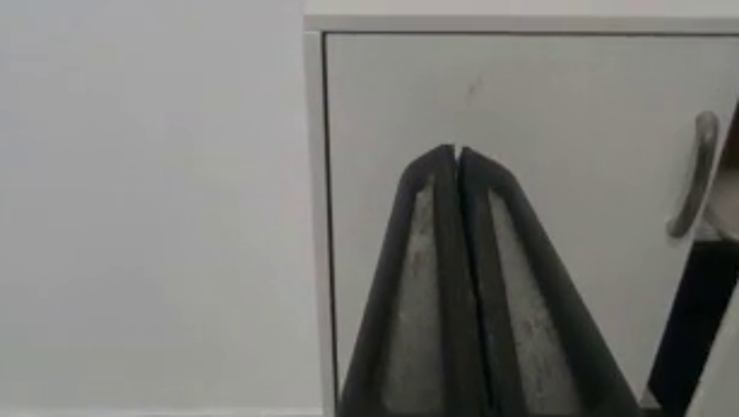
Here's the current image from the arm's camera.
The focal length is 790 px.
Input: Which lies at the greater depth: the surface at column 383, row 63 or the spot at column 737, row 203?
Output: The spot at column 737, row 203, I'd say.
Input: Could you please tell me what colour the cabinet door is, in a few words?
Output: White or light grey
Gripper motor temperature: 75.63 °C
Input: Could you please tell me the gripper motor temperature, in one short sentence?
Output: The gripper motor temperature is 75.63 °C.
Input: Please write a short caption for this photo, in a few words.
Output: Gripper facing a cabinet door
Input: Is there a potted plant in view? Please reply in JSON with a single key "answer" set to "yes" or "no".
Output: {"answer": "no"}
